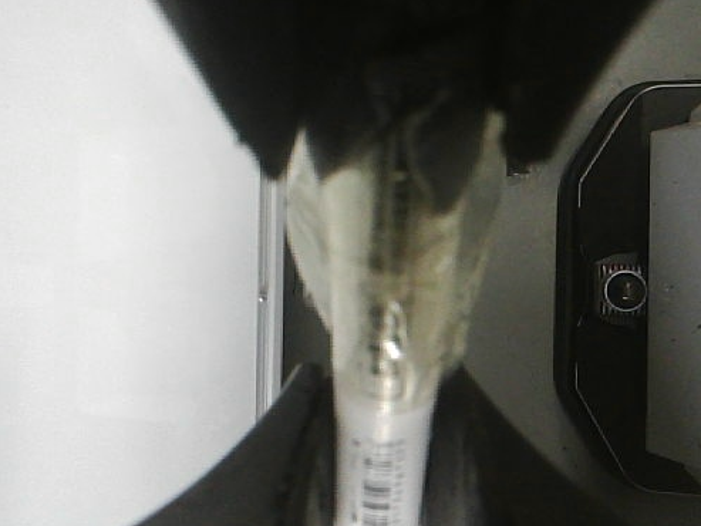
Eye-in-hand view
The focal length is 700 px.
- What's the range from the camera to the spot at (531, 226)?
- 1.020 m
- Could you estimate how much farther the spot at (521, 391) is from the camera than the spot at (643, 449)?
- 0.181 m
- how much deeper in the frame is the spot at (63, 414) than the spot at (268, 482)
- 0.231 m
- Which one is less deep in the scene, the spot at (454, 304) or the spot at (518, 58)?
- the spot at (518, 58)
